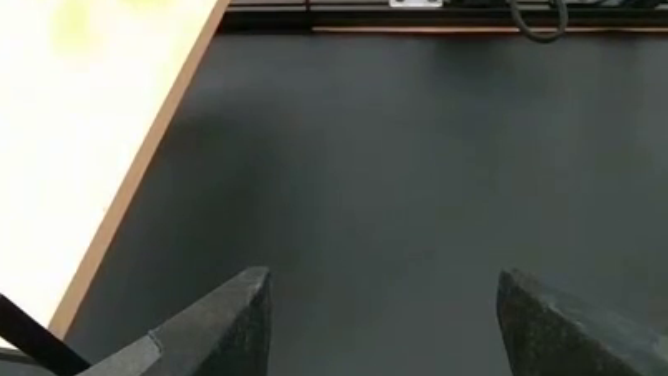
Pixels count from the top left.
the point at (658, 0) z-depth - 48.0 cm.
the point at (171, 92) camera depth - 28.2 cm.
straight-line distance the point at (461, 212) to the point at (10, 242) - 28.0 cm.
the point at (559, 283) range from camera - 34.3 cm.
